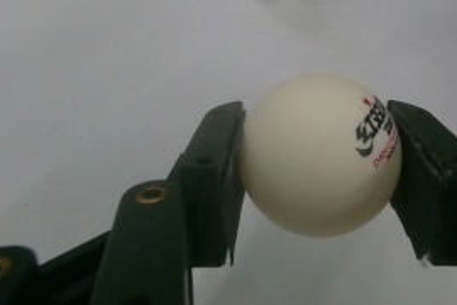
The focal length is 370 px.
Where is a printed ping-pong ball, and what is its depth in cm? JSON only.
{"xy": [320, 149], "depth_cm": 6.2}
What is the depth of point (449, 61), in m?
0.251
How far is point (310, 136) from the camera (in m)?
0.063
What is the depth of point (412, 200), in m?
0.076
